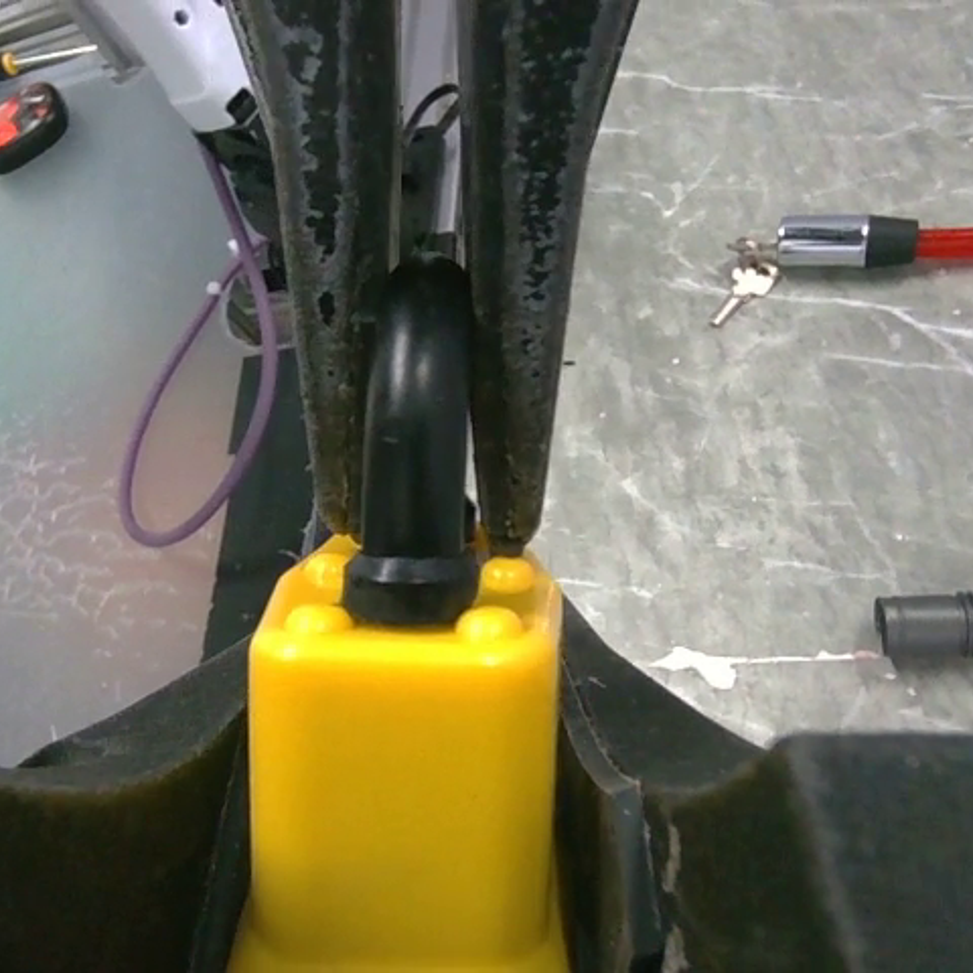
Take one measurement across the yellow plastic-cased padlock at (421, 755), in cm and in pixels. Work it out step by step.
Physical span ≈ 2.4 cm
Edge pixels: (250, 755), (554, 755)
Apparent span = 554 - 250 = 304 px
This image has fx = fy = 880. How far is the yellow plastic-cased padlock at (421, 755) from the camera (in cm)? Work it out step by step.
Depth = focal length · physical span / apparent span = 880 · 2.4 / 304 = 6.9 cm
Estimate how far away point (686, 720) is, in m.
0.086
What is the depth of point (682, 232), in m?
0.466
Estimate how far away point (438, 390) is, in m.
0.068
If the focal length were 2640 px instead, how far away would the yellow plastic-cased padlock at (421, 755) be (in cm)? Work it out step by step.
Depth = focal length · physical span / apparent span = 2640 · 2.4 / 304 = 20.8 cm
